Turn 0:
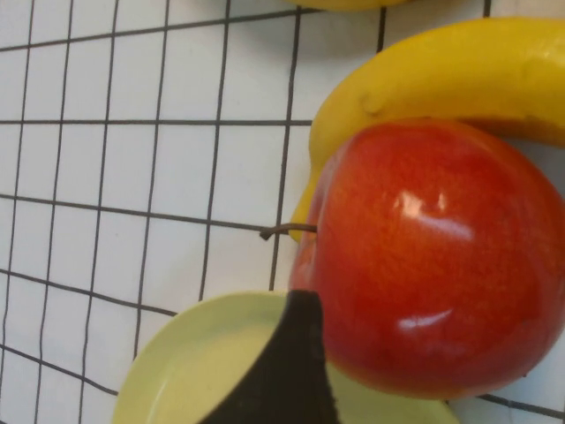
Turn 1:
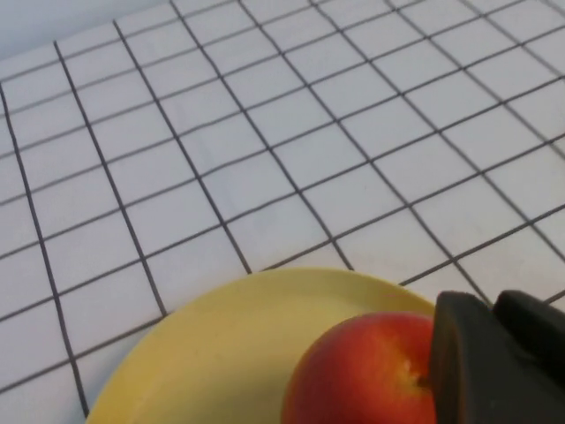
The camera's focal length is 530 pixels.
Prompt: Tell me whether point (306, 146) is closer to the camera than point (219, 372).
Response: No.

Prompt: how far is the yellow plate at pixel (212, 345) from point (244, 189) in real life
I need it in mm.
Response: 98 mm.

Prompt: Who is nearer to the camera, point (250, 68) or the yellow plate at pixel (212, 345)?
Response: The yellow plate at pixel (212, 345).

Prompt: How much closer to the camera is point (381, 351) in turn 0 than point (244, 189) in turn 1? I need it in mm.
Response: 181 mm.

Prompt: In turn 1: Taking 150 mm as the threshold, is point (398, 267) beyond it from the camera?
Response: Yes.

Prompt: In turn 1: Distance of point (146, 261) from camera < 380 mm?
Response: Yes.

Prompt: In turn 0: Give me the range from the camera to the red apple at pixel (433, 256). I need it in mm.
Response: 125 mm.

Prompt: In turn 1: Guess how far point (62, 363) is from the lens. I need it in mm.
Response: 262 mm.

